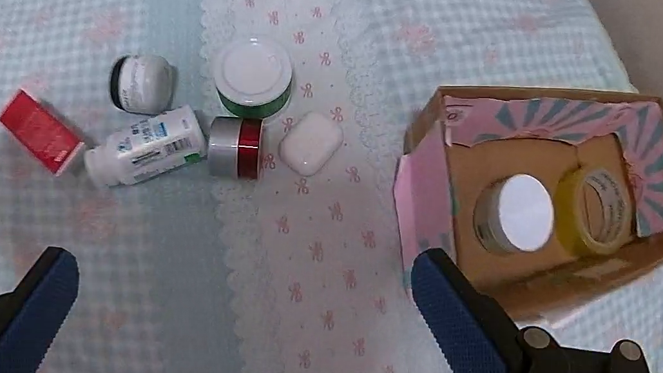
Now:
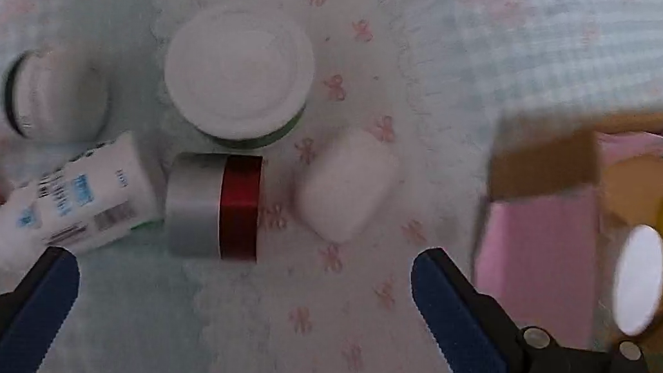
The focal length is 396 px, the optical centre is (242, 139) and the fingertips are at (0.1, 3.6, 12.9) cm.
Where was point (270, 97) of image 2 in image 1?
[266, 85]
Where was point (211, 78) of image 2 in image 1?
[237, 75]
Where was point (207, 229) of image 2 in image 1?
[231, 159]
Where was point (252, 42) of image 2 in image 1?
[258, 59]
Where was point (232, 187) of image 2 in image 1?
[244, 136]
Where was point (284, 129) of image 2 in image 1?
[274, 105]
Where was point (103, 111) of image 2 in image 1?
[168, 98]
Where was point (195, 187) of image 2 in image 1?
[225, 135]
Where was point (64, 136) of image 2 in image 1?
[148, 108]
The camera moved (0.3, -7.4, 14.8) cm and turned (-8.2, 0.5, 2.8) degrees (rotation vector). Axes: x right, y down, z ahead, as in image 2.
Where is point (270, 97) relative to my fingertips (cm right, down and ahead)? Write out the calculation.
Same point in image 1: (266, 85)
Lens distortion: small
Without the rotation = (266, 85) rotated by (8.2, -0.5, -2.8) degrees = (259, 25)
Shift in y = 25 - 97 = -72 px
Pixels from centre = 25 - 139 = -114 px
Depth = (focal length * move down - pixels from centre * move ahead) / shift = (396 * (-7.4) - (-114) * 14.8) / (-72) = (-2930.4 - (-1687.2)) / (-72) = -1243.2 / (-72) = 17.3 cm
Right of the camera = (x - centre x) * depth / focal length = (270 - 242) * 17.3 / 396 = 1.2 cm
Down from the camera = (y - centre y) * depth / focal length = (97 - 139) * 17.3 / 396 = -1.8 cm
Offset = (right, down, depth) - fingertips = (1.2, -1.8, 17.3) - (0.1, 3.6, 12.9) = (1.1, -5.4, 4.4) cm
Between the fingers? no
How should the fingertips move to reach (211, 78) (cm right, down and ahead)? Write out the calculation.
Same point in image 1: (237, 75)
Lens distortion: small
Without the rotation = (237, 75) rotated by (8.2, -0.5, -2.8) degrees = (229, 15)
Shift in y = 15 - 78 = -63 px
Pixels from centre = 15 - 139 = -124 px
Depth = (focal length * move down - pixels from centre * move ahead) / shift = (396 * (-7.4) - (-124) * 14.8) / (-63) = (-2930.4 - (-1835.2)) / (-63) = -1095.2 / (-63) = 17.4 cm
Right of the camera = (x - centre x) * depth / focal length = (211 - 242) * 17.4 / 396 = -1.4 cm
Down from the camera = (y - centre y) * depth / focal length = (78 - 139) * 17.4 / 396 = -2.7 cm
Offset = (right, down, depth) - fingertips = (-1.4, -2.7, 17.4) - (0.1, 3.6, 12.9) = (-1.5, -6.3, 4.5) cm
Between the fingers? no
